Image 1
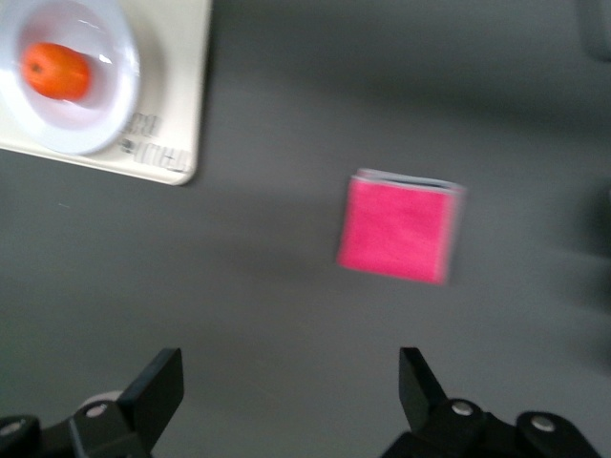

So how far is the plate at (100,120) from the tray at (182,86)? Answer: Roughly 0.138 m.
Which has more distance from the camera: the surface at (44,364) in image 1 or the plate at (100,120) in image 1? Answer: The farther one is the surface at (44,364) in image 1.
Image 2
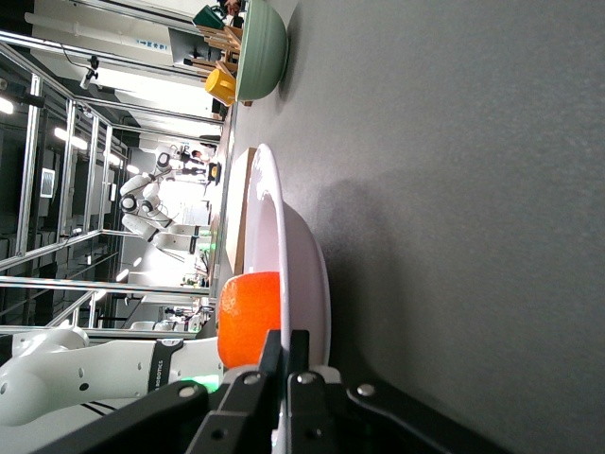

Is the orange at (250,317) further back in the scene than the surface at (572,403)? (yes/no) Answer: Yes
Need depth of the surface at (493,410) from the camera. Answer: Looks like 0.102 m.
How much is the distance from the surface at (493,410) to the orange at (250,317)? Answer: Around 0.136 m, point to point.
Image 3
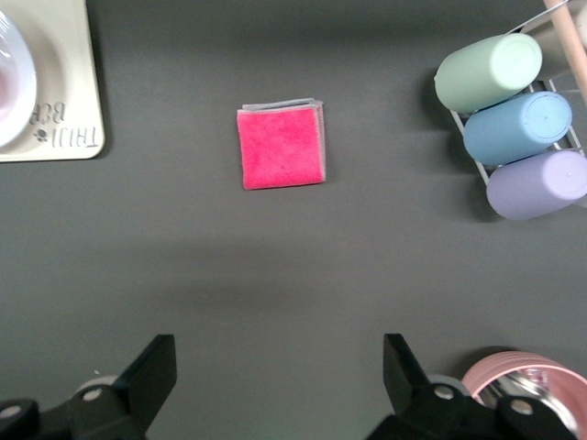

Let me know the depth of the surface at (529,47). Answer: Around 0.349 m.
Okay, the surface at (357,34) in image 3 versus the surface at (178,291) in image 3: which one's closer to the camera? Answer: The surface at (357,34) in image 3 is closer to the camera.
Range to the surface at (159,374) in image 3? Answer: I'd estimate 0.136 m.
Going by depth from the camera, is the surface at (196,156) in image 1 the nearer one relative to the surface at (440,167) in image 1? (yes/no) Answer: No
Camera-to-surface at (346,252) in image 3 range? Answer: Roughly 0.558 m.
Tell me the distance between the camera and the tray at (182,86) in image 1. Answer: 0.475 m from the camera.
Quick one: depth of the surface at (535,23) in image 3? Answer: 0.358 m or so.
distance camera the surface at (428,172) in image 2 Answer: About 0.145 m.
